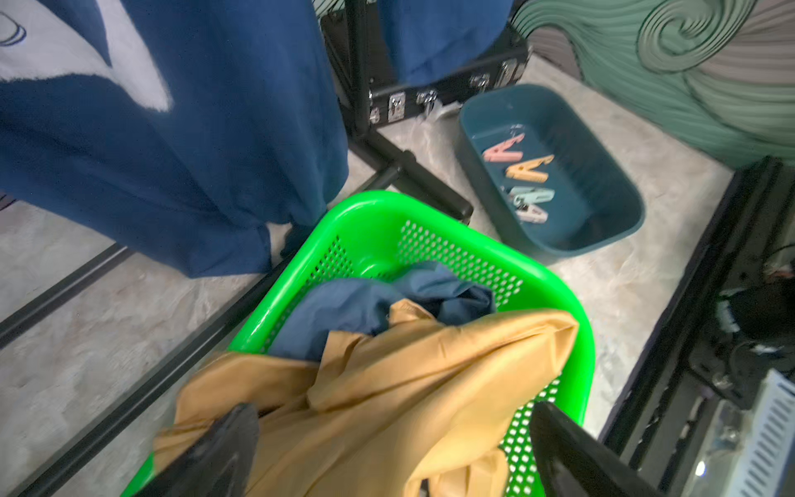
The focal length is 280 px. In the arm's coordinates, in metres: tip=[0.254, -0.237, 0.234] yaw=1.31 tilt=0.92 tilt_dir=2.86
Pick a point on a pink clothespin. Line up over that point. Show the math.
Pink clothespin: at (499, 151)
Spot straight below the gripper: (387, 405)
Error right in the image ~ 0.173 m
Error up in the image ~ 0.325 m
Image right, in the arm's axes = (cos(yaw), sin(yaw)) = (cos(1.31), sin(1.31)) = (0.258, 0.966)
Image up, in the arm's axes = (-sin(yaw), cos(yaw)) = (-0.966, 0.258)
Move = error right * image right + error up * image up = 0.173 * (0.258, 0.966) + 0.325 * (-0.966, 0.258) = (-0.269, 0.251) m
Goal = tip + move = (0.254, -0.237) + (-0.269, 0.251) = (-0.015, 0.014) m
Distance to move = sqrt((-0.269)**2 + 0.251**2) = 0.368 m
Lined up before moving (within 0.02 m)? 0.368 >= 0.02, so no
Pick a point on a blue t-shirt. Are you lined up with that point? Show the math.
Blue t-shirt: at (345, 301)
Spot straight below the gripper: (387, 405)
Error right in the image ~ -0.037 m
Error up in the image ~ 0.074 m
Image right, in the arm's axes = (cos(yaw), sin(yaw)) = (cos(1.31), sin(1.31)) = (0.258, 0.966)
Image up, in the arm's axes = (-sin(yaw), cos(yaw)) = (-0.966, 0.258)
Move = error right * image right + error up * image up = -0.037 * (0.258, 0.966) + 0.074 * (-0.966, 0.258) = (-0.081, -0.017) m
Goal = tip + move = (0.254, -0.237) + (-0.081, -0.017) = (0.173, -0.254) m
Distance to move = sqrt((-0.081)**2 + (-0.017)**2) = 0.083 m
Lined up (within 0.02 m)? 0.083 >= 0.02, so no
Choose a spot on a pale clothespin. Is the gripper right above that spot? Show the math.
Pale clothespin: at (533, 213)
Spot straight below the gripper: (387, 405)
Error right in the image ~ 0.204 m
Error up in the image ~ 0.220 m
Image right, in the arm's axes = (cos(yaw), sin(yaw)) = (cos(1.31), sin(1.31)) = (0.258, 0.966)
Image up, in the arm's axes = (-sin(yaw), cos(yaw)) = (-0.966, 0.258)
Move = error right * image right + error up * image up = 0.204 * (0.258, 0.966) + 0.220 * (-0.966, 0.258) = (-0.160, 0.254) m
Goal = tip + move = (0.254, -0.237) + (-0.160, 0.254) = (0.094, 0.017) m
Distance to move = sqrt((-0.160)**2 + 0.254**2) = 0.300 m
Lined up (within 0.02 m)? 0.300 >= 0.02, so no
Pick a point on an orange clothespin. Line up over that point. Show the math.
Orange clothespin: at (529, 168)
Spot straight below the gripper: (387, 405)
Error right in the image ~ 0.218 m
Error up in the image ~ 0.300 m
Image right, in the arm's axes = (cos(yaw), sin(yaw)) = (cos(1.31), sin(1.31)) = (0.258, 0.966)
Image up, in the arm's axes = (-sin(yaw), cos(yaw)) = (-0.966, 0.258)
Move = error right * image right + error up * image up = 0.218 * (0.258, 0.966) + 0.300 * (-0.966, 0.258) = (-0.234, 0.288) m
Goal = tip + move = (0.254, -0.237) + (-0.234, 0.288) = (0.020, 0.051) m
Distance to move = sqrt((-0.234)**2 + 0.288**2) = 0.371 m
Lined up before moving (within 0.02 m)? 0.371 >= 0.02, so no
